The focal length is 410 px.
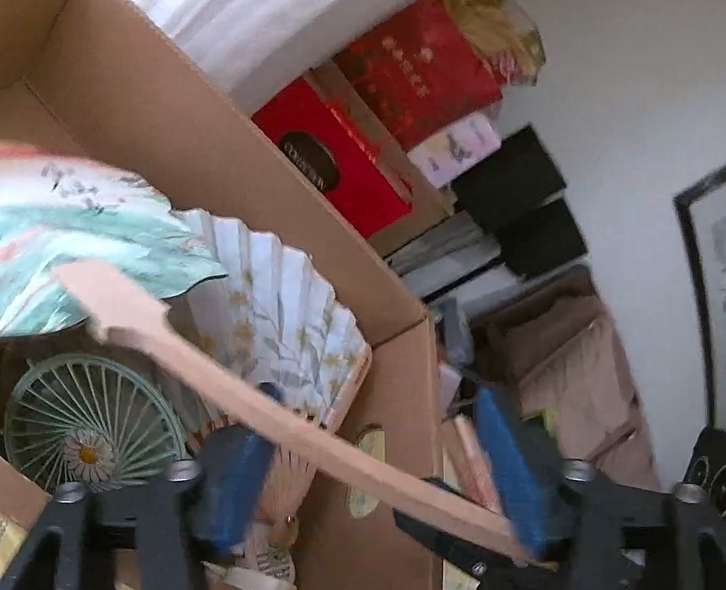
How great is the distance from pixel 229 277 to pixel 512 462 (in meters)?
0.177

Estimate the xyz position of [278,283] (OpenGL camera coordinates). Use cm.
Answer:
(-5.0, 0.7, -23.8)

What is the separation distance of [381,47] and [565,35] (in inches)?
23.98

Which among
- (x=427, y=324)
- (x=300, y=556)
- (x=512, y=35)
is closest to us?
(x=300, y=556)

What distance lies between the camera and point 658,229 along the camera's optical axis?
105.6cm

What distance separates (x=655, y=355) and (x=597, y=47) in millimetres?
1201

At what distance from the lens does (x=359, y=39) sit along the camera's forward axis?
53.8cm

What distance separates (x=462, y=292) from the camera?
1.290 metres

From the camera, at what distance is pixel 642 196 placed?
1.009 meters

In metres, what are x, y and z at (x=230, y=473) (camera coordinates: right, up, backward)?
(-0.029, -0.038, -0.078)

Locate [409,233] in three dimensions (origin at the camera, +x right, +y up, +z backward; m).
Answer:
(0.086, 0.115, -0.745)

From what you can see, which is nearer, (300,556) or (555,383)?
(300,556)

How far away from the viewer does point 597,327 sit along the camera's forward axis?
1.045 metres

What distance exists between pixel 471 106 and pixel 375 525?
63.6 centimetres

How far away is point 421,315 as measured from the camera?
0.273 metres

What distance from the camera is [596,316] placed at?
1.059m

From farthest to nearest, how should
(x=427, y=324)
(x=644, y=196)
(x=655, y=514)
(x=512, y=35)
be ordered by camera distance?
1. (x=644, y=196)
2. (x=512, y=35)
3. (x=427, y=324)
4. (x=655, y=514)

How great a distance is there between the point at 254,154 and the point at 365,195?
0.398 metres

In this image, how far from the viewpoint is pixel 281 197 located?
0.751 ft

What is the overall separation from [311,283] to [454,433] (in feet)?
1.042

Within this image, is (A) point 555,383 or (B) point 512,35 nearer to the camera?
(B) point 512,35

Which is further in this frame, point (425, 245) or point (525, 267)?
point (425, 245)

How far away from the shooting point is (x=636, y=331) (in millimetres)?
1276
